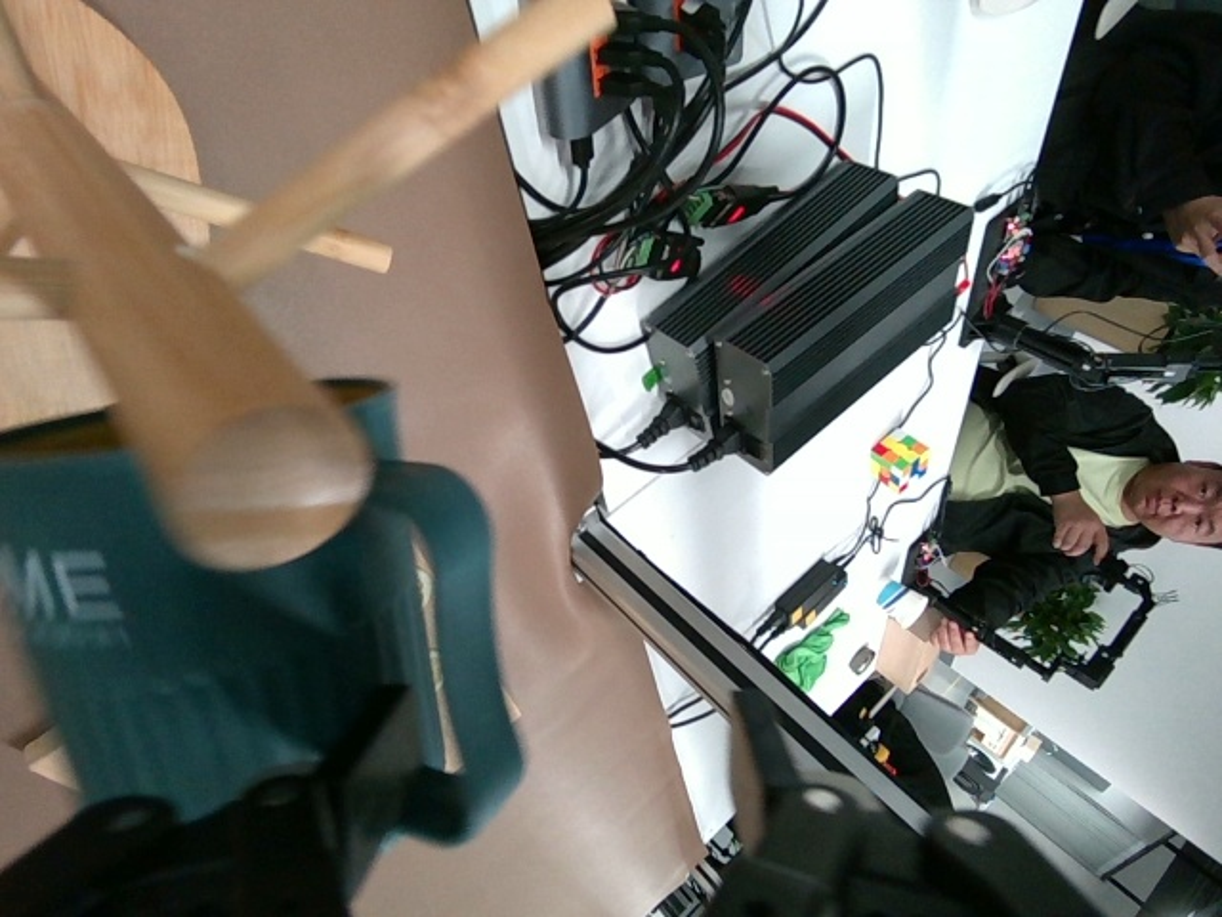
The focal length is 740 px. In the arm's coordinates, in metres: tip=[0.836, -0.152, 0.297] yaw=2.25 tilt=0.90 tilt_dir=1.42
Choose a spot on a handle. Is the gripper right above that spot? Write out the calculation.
Handle: at (464, 660)
Where the gripper would land: (170, 286)
Error right in the image ≈ -0.015 m, after correcting for the viewing angle (in raw pixels, the point is right of the landing spot)
Error up in the image ≈ 0.037 m, after correcting for the viewing angle (in raw pixels, the point is below the landing spot)
Image right, in the arm's axes = (cos(yaw), sin(yaw)) = (cos(2.25), sin(2.25)) = (-0.628, 0.778)
Image up, in the arm's axes = (-sin(yaw), cos(yaw)) = (-0.778, -0.628)
Move = error right * image right + error up * image up = -0.015 * (-0.628, 0.778) + 0.037 * (-0.778, -0.628) = (-0.019, -0.035) m
Goal = tip + move = (0.836, -0.152) + (-0.019, -0.035) = (0.817, -0.187) m
Length of the move = sqrt((-0.019)^2 + (-0.035)^2) = 0.040 m
Lined up (within 0.02 m)? 0.040 >= 0.02, so no
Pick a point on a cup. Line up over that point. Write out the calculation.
Cup: at (170, 650)
Where the gripper would land: (170, 286)
Error right in the image ≈ -0.056 m
Error up in the image ≈ 0.043 m, after correcting for the viewing angle (in raw pixels, the point is below the landing spot)
Image right, in the arm's axes = (cos(yaw), sin(yaw)) = (cos(2.25), sin(2.25)) = (-0.628, 0.778)
Image up, in the arm's axes = (-sin(yaw), cos(yaw)) = (-0.778, -0.628)
Move = error right * image right + error up * image up = -0.056 * (-0.628, 0.778) + 0.043 * (-0.778, -0.628) = (0.002, -0.071) m
Goal = tip + move = (0.836, -0.152) + (0.002, -0.071) = (0.838, -0.223) m
Length of the move = sqrt(0.002^2 + (-0.071)^2) = 0.071 m
Lined up before moving (within 0.02 m)? 0.071 >= 0.02, so no
